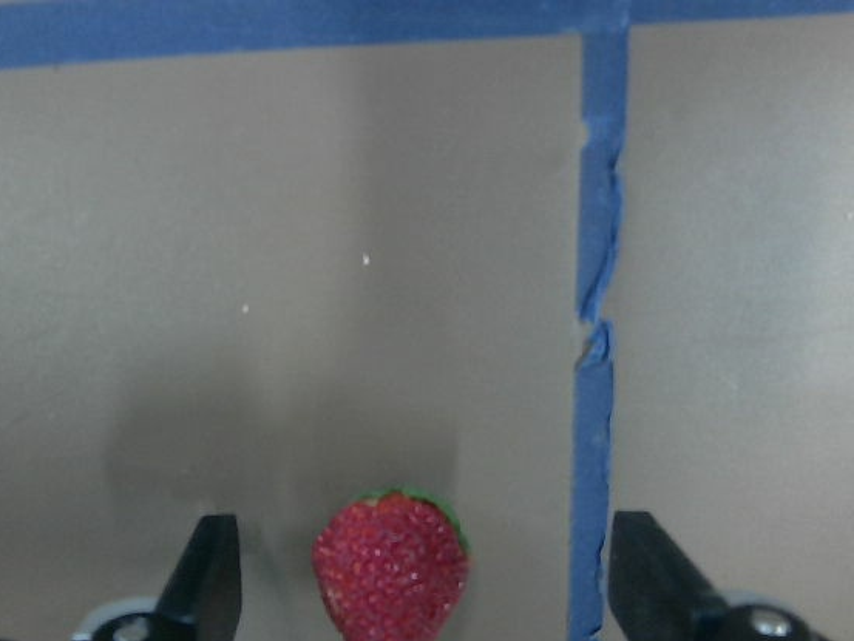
From the lens, the dark-red strawberry is about 0.142 m away.
The real width of the dark-red strawberry is roughly 0.032 m.
